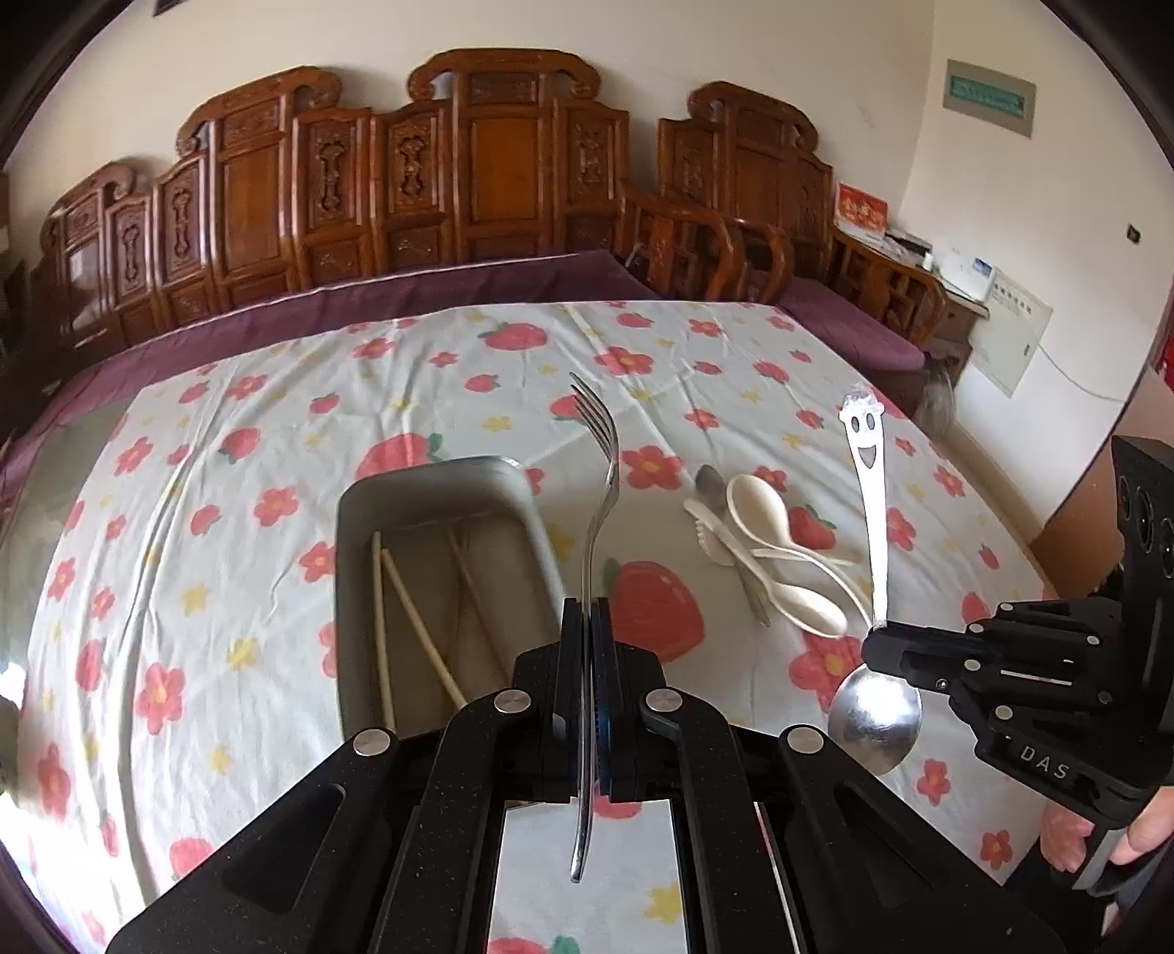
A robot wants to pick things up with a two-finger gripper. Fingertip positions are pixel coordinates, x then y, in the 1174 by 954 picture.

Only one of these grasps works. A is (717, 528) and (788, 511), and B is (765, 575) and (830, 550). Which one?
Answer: A

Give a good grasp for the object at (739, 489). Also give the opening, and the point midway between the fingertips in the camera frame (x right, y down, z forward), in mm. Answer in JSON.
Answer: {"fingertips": [[710, 531], [794, 511]], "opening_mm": 87, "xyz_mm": [133, 17, 339]}

